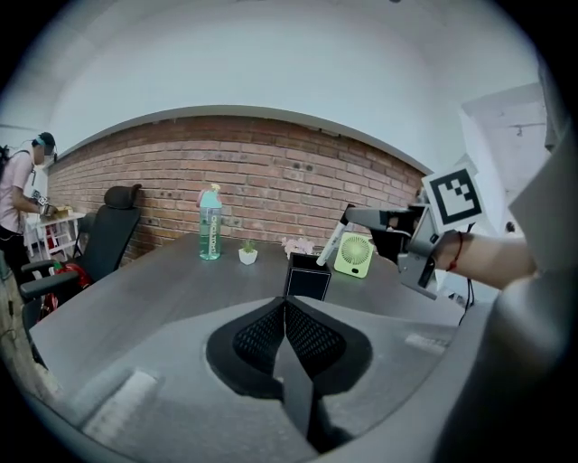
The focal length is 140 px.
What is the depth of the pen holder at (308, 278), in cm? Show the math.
True size ~ 9.0 cm
Edge pixels: (287, 274), (329, 279)
Apparent size = sqrt((329 - 287)**2 + (279 - 274)**2) = 42 px
Distance = focal length * true size / apparent size = 140 * 9.0 / 42 = 30.0 cm
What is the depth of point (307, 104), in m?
0.522
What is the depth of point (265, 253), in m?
0.615
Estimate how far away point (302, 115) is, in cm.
54.7
